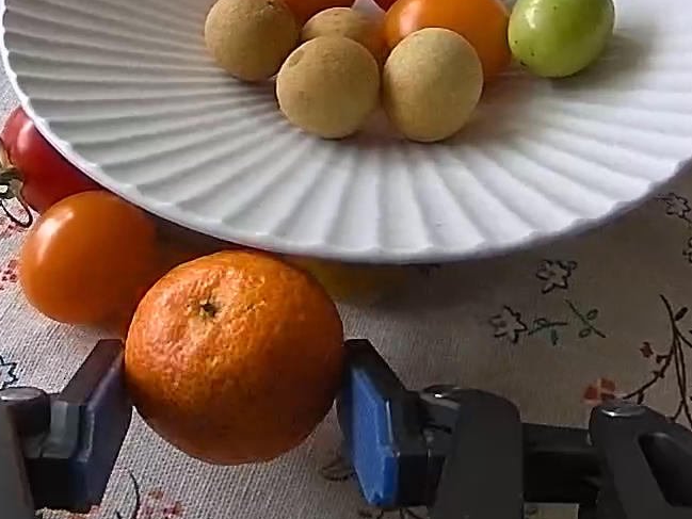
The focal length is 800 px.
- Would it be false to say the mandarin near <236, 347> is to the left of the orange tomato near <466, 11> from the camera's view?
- No.
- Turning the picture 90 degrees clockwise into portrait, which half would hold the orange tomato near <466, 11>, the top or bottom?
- Bottom.
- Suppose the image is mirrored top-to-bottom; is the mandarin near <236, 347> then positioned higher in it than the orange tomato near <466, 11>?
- Yes.
